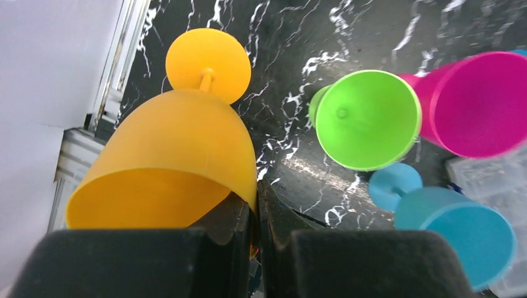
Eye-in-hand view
The green cup at column 365, row 108 measures 3.3in across.
A string stretched from the green cup at column 365, row 108 to the pink cup at column 471, row 92 would measure 4.0in.
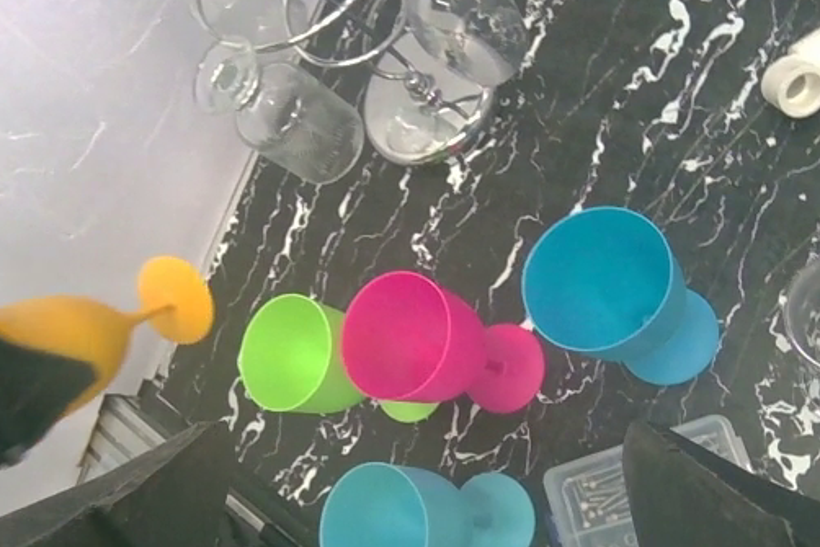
The pink cup at column 461, row 363 measures 2.8in across.
A string stretched from the pink cup at column 461, row 363 to the blue cup at column 407, row 524 would measure 5.0in.
